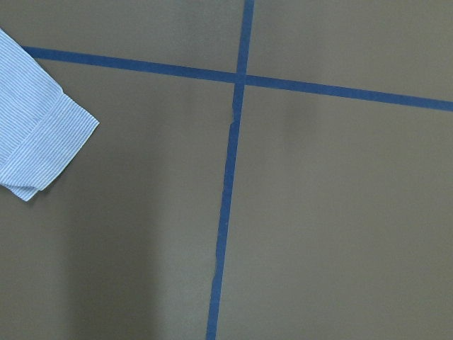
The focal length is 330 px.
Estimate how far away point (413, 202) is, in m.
0.35
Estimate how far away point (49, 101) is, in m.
0.32
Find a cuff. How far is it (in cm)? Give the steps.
Location: (59, 136)
Opposite edges: (12, 191), (82, 108)
Size in the image = √((82 - 12)² + (191 - 108)²) = 109 px
Actual size ≈ 10.4 cm
Distance from the camera = focal length × actual size / size in the image = 330 × 10.4 / 109 = 31.5 cm
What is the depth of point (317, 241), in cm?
34.5
